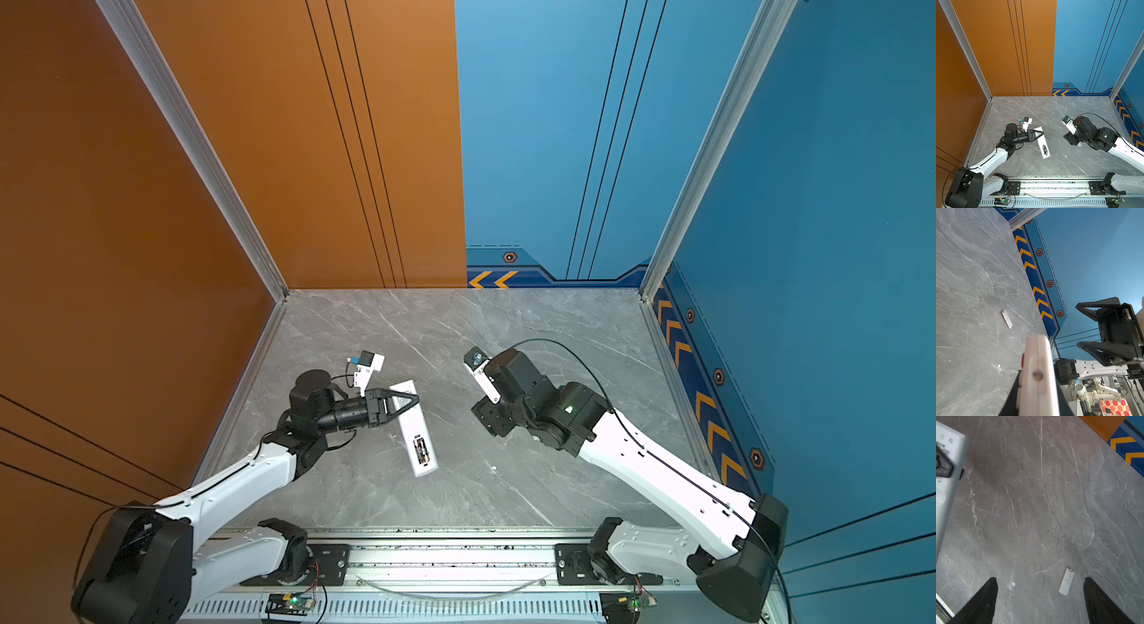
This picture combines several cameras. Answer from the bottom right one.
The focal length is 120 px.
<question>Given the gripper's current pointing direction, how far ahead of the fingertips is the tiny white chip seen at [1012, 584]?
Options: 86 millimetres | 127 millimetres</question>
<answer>127 millimetres</answer>
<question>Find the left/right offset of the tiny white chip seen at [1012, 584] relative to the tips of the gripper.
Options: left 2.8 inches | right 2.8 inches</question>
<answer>left 2.8 inches</answer>
